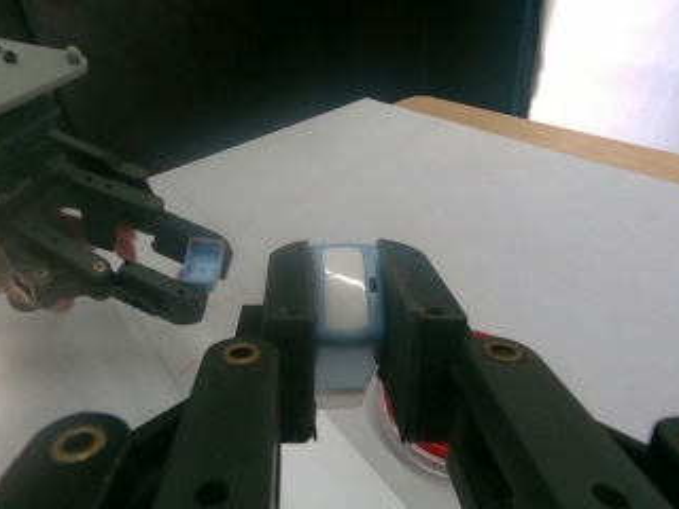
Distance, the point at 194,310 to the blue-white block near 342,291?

~5.2 inches

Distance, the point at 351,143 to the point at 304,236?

~7.1 inches

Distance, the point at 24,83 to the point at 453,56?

~55.0 inches

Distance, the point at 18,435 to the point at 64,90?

~38.4 inches

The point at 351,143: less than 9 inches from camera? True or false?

False

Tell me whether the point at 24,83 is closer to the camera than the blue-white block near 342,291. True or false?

False

